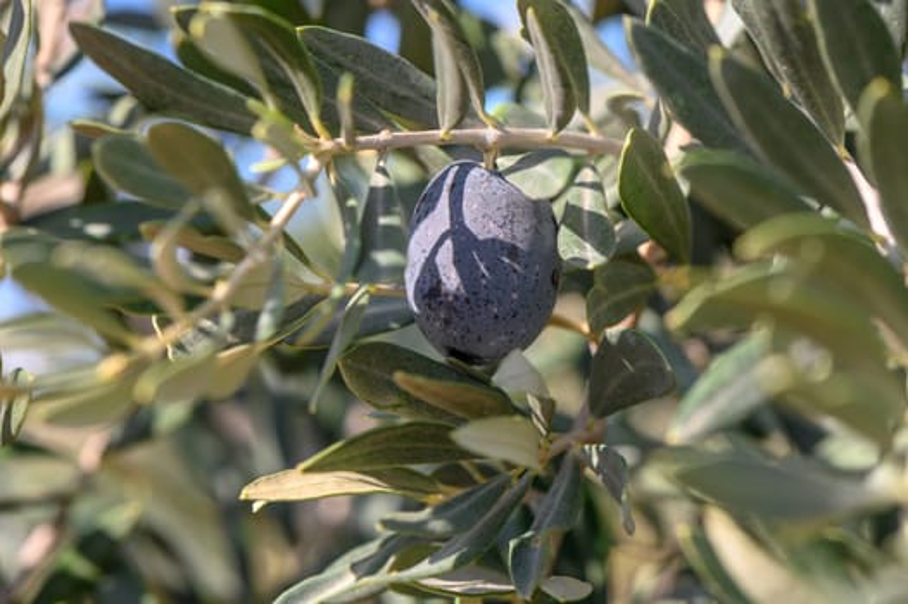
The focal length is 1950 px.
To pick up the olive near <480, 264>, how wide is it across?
1.9 cm
